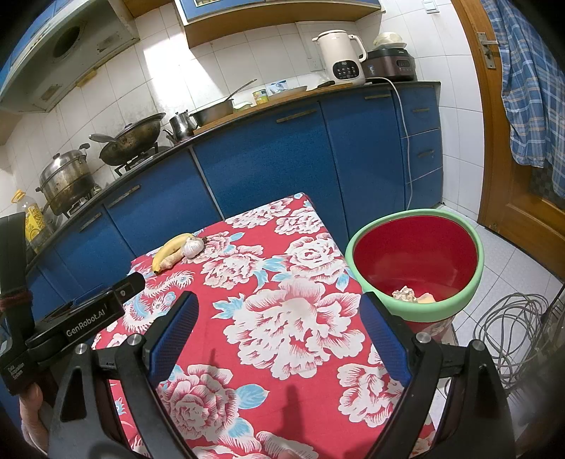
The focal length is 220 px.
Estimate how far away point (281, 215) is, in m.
0.509
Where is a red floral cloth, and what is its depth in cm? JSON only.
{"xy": [279, 365], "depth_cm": 21.4}
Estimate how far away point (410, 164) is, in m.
0.905
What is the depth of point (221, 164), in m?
0.664
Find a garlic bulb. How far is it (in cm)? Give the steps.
Location: (193, 246)
Edge pixels: (187, 258), (198, 237)
Size in the image = sqrt((198 - 187)^2 + (258 - 237)^2) = 24 px
Physical size ≈ 5.3 cm
Distance from the camera = focal length * physical size / size in the image = 220 * 5.3 / 24 = 48.6 cm
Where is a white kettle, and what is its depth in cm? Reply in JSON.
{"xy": [342, 61], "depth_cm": 69.0}
